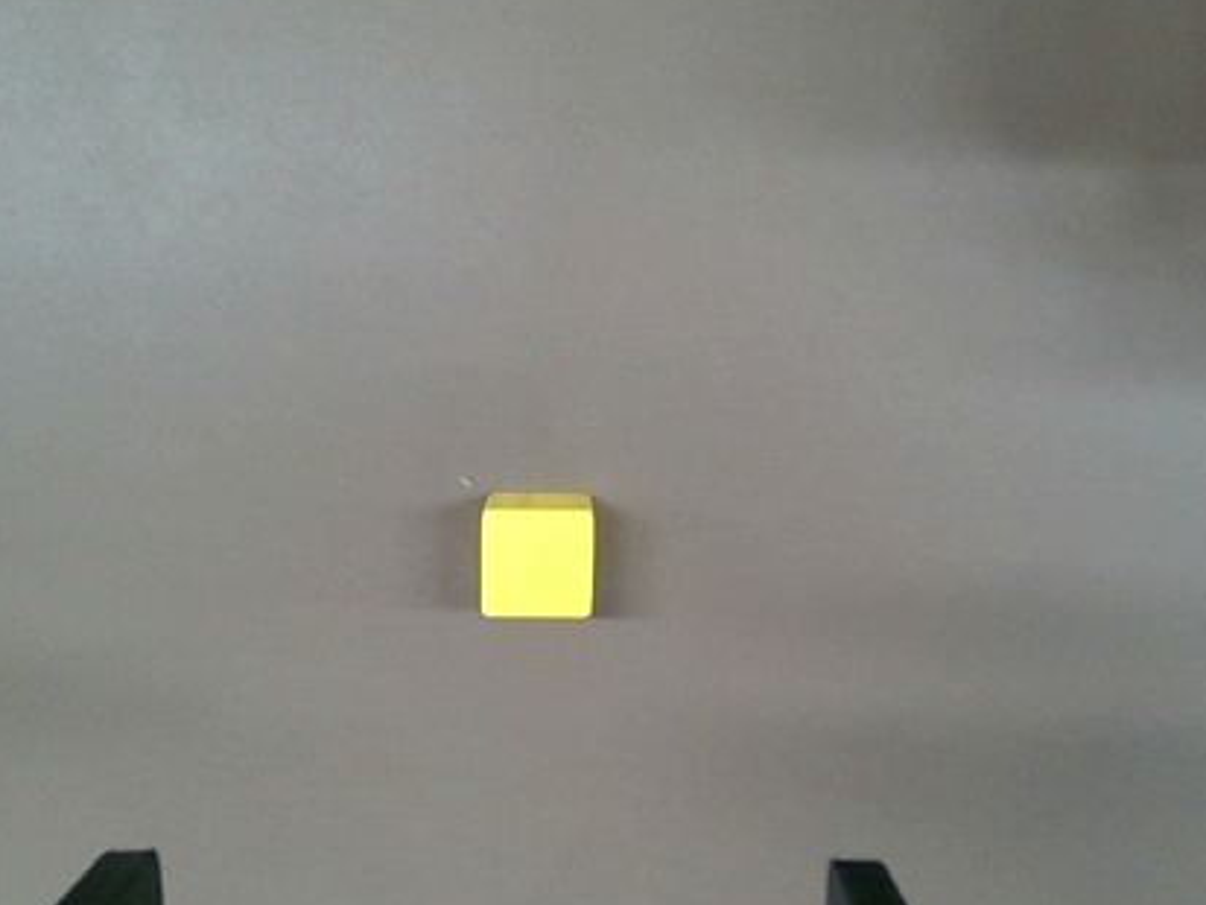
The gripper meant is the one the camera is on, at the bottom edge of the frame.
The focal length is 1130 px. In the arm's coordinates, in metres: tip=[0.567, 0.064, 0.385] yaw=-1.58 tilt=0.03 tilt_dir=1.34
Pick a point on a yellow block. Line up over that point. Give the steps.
Yellow block: pixel (535, 532)
Where the gripper would land: (573, 528)
Offset right in the image ≈ -0.017 m
Offset up in the image ≈ -0.002 m
Image right, in the arm's axes = (cos(yaw), sin(yaw)) = (cos(-1.58), sin(-1.58)) = (-0.009, -1.000)
Image up, in the arm's axes = (-sin(yaw), cos(yaw)) = (1.000, -0.009)
Move = offset right × image right + offset up × image up = -0.017 × (-0.009, -1.000) + (-0.002) × (1.000, -0.009) = (-0.002, 0.017) m
Goal = tip + move = (0.567, 0.064) + (-0.002, 0.017) = (0.565, 0.081) m
Length of the move = √((-0.002)² + 0.017²) = 0.017 m
Lined up to begin with (within 0.02 m)? 0.017 < 0.02, so yes
